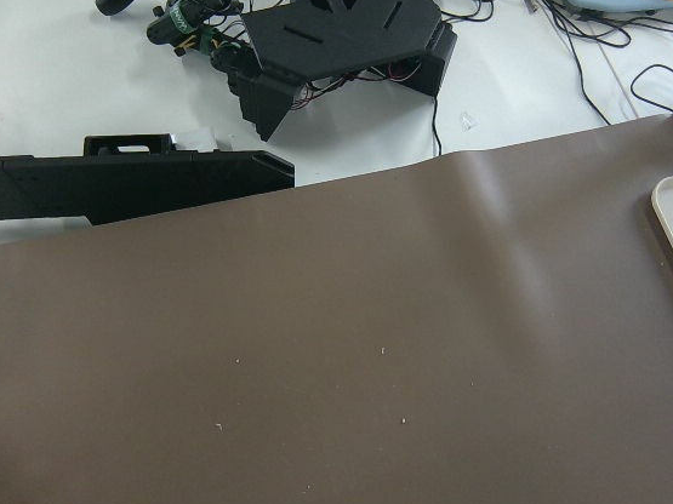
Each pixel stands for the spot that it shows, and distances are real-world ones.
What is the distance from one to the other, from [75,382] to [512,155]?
53.8 centimetres

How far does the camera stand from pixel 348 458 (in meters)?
0.54

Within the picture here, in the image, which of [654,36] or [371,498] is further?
[654,36]

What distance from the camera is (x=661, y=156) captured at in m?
0.70

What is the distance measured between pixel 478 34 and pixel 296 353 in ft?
2.00

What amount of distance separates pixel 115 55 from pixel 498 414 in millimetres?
698

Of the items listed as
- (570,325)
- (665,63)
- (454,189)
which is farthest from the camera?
(665,63)

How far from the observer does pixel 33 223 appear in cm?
69.4

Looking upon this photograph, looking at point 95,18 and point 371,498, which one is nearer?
point 371,498

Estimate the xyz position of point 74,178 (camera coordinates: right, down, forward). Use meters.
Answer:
(-0.273, -0.077, 0.593)

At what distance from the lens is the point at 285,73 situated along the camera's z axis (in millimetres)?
666

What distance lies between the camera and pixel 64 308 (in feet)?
1.86

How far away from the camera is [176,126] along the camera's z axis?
2.536 ft

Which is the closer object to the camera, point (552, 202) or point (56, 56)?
point (552, 202)

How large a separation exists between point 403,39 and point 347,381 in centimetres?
42.3

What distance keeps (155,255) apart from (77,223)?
0.17 m

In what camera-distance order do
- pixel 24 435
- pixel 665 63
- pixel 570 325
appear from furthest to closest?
pixel 665 63, pixel 570 325, pixel 24 435

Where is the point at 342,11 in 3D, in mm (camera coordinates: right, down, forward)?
(8, -303, 711)

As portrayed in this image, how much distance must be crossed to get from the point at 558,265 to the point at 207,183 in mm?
402

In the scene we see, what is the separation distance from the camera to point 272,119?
0.72 metres

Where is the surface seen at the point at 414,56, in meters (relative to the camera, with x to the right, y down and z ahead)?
(0.097, -0.245, 0.704)

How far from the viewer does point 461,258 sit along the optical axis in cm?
62.3

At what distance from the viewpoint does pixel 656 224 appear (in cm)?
66.1
